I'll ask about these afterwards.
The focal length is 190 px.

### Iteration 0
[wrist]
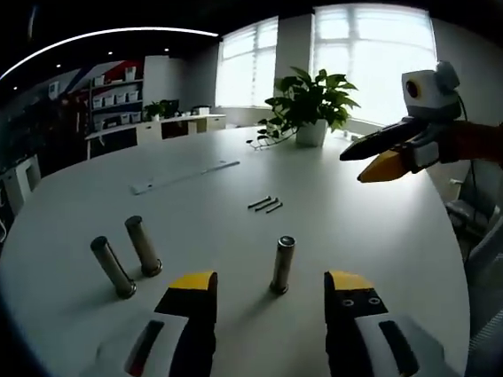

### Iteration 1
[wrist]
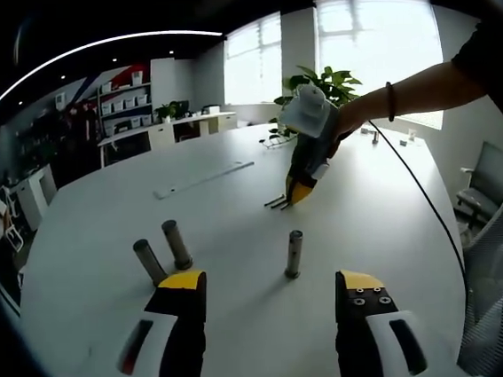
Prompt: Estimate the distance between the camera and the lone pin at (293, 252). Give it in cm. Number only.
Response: 18.2

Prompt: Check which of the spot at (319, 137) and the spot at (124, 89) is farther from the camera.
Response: spot at (124, 89)

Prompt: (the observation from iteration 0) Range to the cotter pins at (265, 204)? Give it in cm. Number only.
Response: 31.8

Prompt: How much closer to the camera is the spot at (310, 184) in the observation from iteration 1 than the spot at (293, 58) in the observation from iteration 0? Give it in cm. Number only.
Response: 208.1

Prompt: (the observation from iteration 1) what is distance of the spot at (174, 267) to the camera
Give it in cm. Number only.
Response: 21.8

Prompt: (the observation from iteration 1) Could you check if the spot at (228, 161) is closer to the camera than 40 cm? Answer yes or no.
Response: No.

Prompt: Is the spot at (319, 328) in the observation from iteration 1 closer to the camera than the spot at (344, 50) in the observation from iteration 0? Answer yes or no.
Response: Yes.

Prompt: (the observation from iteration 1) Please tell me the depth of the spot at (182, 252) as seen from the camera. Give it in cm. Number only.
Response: 21.0

